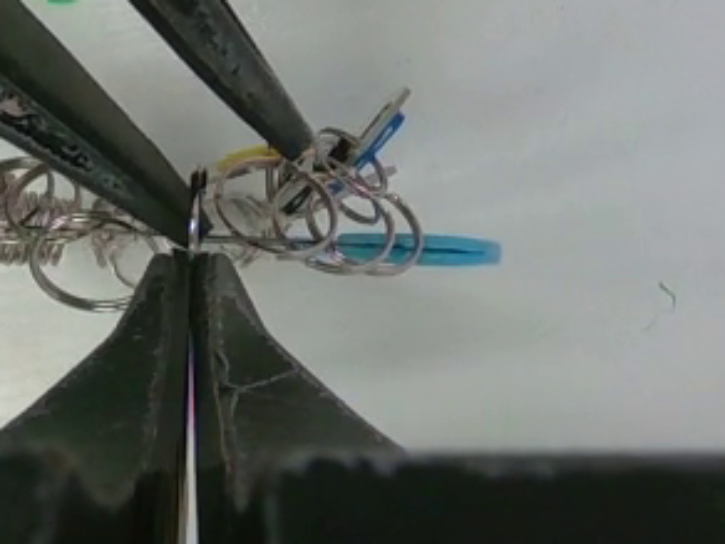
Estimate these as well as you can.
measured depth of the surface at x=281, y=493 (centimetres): 3.8
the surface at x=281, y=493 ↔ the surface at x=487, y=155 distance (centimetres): 31.1
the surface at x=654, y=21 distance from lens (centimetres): 34.9
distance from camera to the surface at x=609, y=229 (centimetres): 35.2
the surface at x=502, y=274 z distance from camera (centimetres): 34.6
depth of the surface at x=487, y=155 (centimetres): 34.3
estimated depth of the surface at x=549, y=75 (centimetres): 34.4
